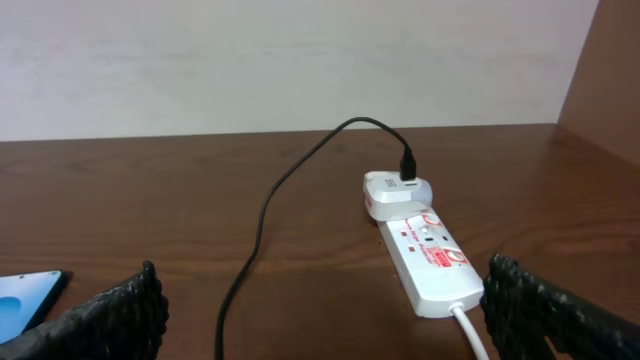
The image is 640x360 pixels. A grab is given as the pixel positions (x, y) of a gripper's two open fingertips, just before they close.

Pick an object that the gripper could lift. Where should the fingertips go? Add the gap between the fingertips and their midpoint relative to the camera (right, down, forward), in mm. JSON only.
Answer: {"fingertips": [[384, 161], [432, 179]], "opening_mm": 58, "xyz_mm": [99, -9, 356]}

